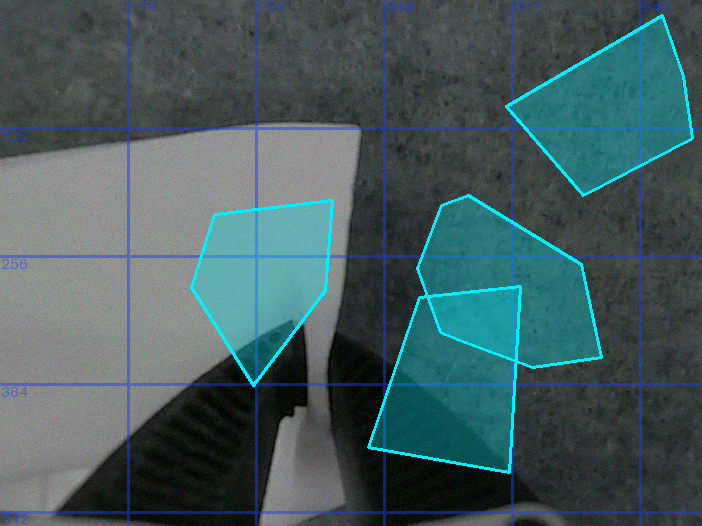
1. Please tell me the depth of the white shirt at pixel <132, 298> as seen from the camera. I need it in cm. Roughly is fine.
13 centimetres
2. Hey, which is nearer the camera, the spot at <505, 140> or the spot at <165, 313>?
The spot at <165, 313>
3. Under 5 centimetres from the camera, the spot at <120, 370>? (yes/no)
No
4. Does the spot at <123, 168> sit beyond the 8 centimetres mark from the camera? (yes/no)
Yes
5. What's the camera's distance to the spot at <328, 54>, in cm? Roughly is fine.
14 centimetres
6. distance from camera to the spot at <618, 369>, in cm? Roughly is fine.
16 centimetres
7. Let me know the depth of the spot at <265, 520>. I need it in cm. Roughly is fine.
14 centimetres
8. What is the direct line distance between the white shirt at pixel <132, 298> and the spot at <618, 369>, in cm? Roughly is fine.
12 centimetres
